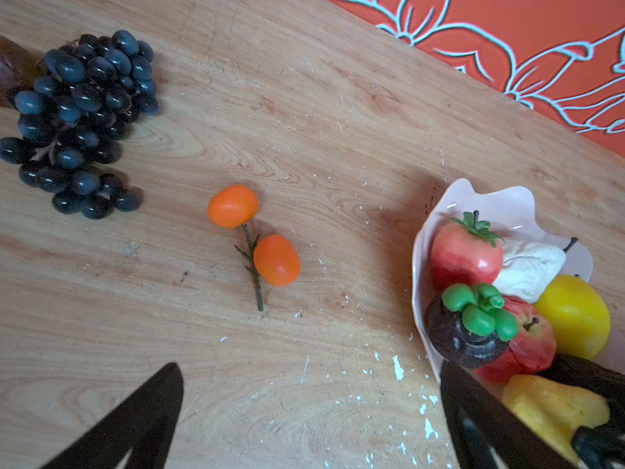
How far is the surface at 543,391 from where the picture was taken (centimetres)? Reply in plain English. Answer: I'd say 20 centimetres.
Give me the direct distance from the surface at 149,262 to the surface at 543,391. (in centimetres) Reply in plain English. Answer: Looks like 32 centimetres.
Distance, the surface at 44,18 to the surface at 593,264 (centimetres)? Reply in plain English. Answer: Just about 76 centimetres.
What is the distance between the camera and the surface at 593,264 (centimetres)? Reply in plain English. Answer: Close to 41 centimetres.
what is distance of the surface at 370,94 to the camera
(in centimetres) Reply in plain English. Answer: I'd estimate 37 centimetres.
Which one is closer up, the surface at 423,370 or the surface at 604,82? Reply in plain English. Answer: The surface at 423,370 is the nearer one.
Give me the depth of the surface at 44,18. (in centimetres) Reply in plain English. Answer: Somewhere near 26 centimetres.
